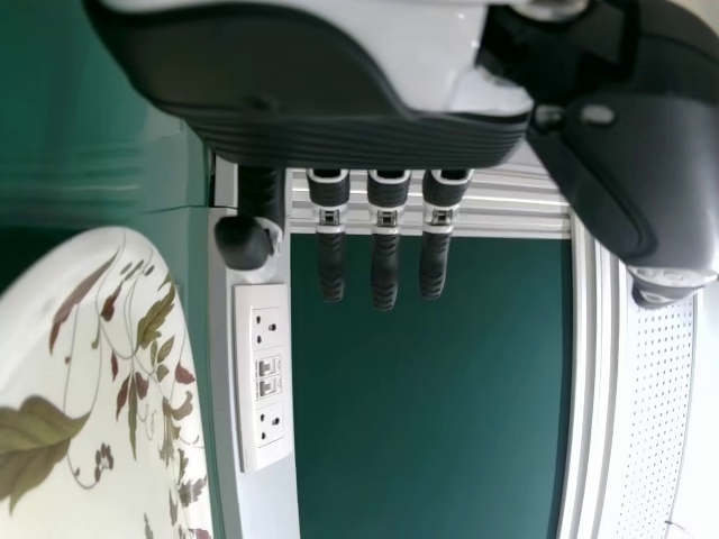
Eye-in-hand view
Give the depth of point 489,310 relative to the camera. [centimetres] 50.7
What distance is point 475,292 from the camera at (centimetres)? 50.6
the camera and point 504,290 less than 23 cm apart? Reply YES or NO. NO
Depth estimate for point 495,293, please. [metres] 0.508
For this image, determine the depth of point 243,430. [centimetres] 36.5
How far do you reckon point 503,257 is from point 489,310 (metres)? 0.066
